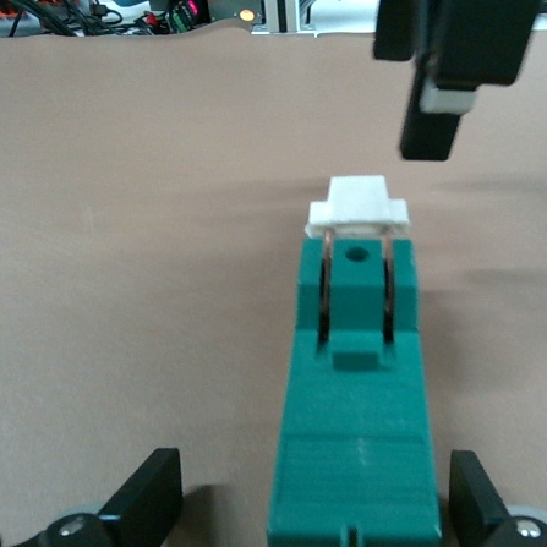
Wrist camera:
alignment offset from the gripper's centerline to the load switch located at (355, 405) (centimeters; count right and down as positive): (+1.3, -3.3)
